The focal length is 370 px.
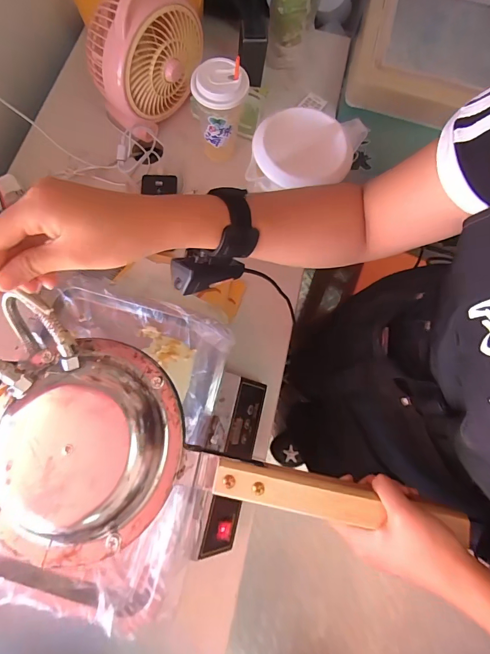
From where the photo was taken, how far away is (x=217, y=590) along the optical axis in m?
0.606

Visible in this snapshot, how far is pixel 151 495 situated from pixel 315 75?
2.661 feet

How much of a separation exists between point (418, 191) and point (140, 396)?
32.4 centimetres

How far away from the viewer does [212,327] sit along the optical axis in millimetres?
512

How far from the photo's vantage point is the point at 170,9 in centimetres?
48.5

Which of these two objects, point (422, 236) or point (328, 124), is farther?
point (328, 124)

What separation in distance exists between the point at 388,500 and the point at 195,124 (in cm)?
69.4

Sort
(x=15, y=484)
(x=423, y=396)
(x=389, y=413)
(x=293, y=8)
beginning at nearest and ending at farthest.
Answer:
(x=15, y=484) → (x=423, y=396) → (x=389, y=413) → (x=293, y=8)

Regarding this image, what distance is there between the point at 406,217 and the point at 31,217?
30.5cm

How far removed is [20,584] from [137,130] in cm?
67.7

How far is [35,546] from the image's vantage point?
365 mm

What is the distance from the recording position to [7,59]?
88.7 cm

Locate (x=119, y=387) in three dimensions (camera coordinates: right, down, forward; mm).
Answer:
(-125, 54, 377)

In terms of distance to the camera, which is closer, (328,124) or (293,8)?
(328,124)

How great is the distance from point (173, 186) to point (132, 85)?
181mm

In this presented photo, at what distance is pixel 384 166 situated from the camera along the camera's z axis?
2.735 ft

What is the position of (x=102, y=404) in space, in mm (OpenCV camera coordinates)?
(-133, 66, 355)

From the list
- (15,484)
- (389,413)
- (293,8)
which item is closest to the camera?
(15,484)

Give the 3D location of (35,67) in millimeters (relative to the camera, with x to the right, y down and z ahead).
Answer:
(-631, -776, 942)

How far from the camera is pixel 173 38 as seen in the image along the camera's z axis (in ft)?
1.706

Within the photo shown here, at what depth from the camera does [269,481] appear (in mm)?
377

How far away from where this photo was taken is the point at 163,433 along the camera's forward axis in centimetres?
38.3

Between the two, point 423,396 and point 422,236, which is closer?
point 422,236
